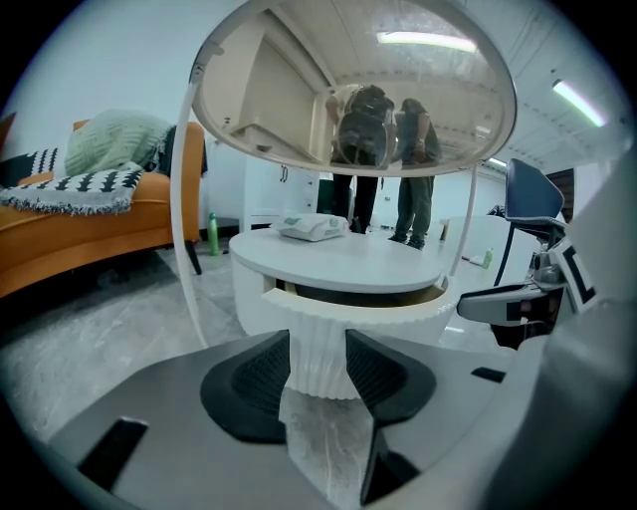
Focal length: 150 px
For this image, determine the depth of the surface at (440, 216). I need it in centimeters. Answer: Approx. 394.0cm
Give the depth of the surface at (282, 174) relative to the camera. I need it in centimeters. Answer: Approx. 100.2cm
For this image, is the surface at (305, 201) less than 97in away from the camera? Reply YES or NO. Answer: YES
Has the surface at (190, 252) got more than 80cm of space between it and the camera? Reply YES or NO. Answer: NO
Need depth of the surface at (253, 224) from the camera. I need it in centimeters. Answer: Approx. 88.6cm
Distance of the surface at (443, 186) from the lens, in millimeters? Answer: Approx. 3658mm
